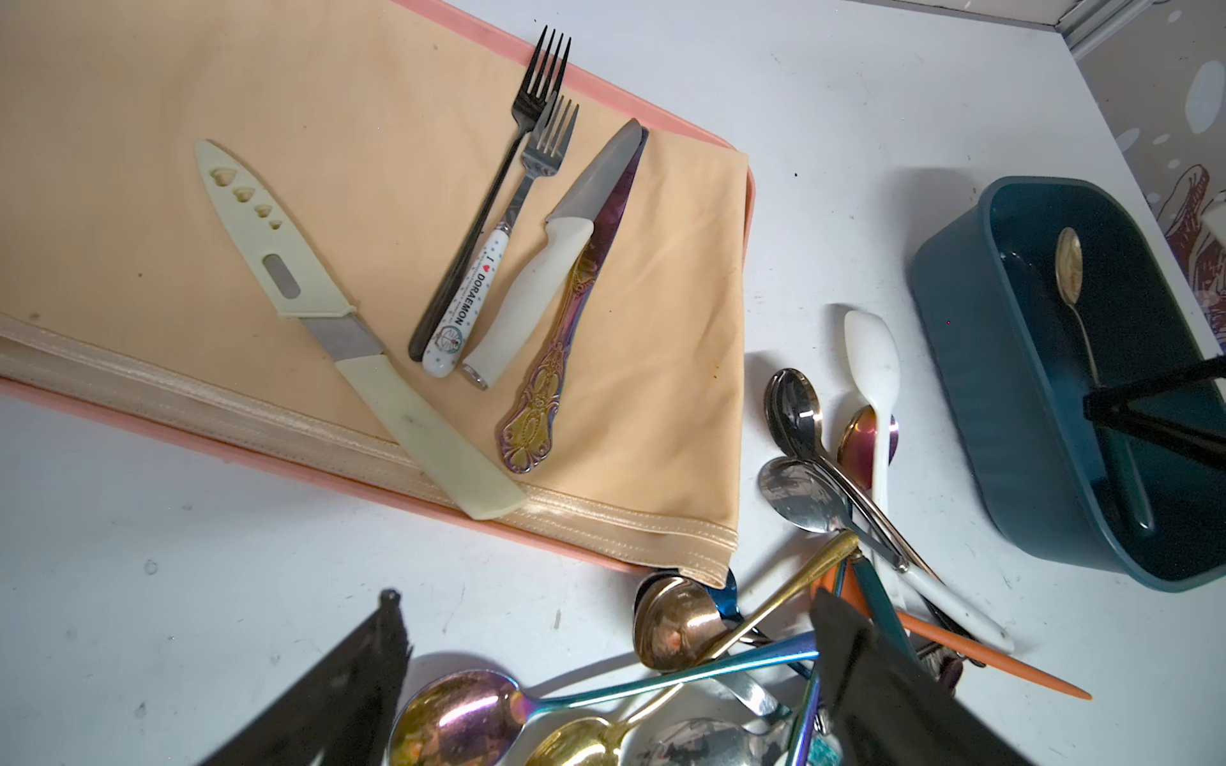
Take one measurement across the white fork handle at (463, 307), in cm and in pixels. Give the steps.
Actual span ~ 8.3 cm
Opposite edges: (432, 375), (501, 228)
Span in pixels = sqrt((501 - 432)**2 + (375 - 228)**2) = 162 px
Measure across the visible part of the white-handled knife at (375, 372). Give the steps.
Actual span ~ 21.7 cm
Opposite edges: (198, 163), (497, 516)
Span in pixels = sqrt((497 - 198)**2 + (516 - 163)**2) = 463 px
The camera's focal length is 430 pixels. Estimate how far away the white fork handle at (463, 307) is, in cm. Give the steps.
Depth = focal length * actual span / span in pixels = 430 * 8.3 / 162 = 22.0 cm
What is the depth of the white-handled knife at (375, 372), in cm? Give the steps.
Depth = focal length * actual span / span in pixels = 430 * 21.7 / 463 = 20.2 cm
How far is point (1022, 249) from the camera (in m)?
0.346
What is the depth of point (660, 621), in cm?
19.6
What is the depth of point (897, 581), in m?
0.262
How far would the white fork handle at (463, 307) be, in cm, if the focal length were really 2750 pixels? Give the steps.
Depth = focal length * actual span / span in pixels = 2750 * 8.3 / 162 = 140.9 cm
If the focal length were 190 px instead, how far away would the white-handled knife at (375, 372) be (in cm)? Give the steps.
Depth = focal length * actual span / span in pixels = 190 * 21.7 / 463 = 8.9 cm
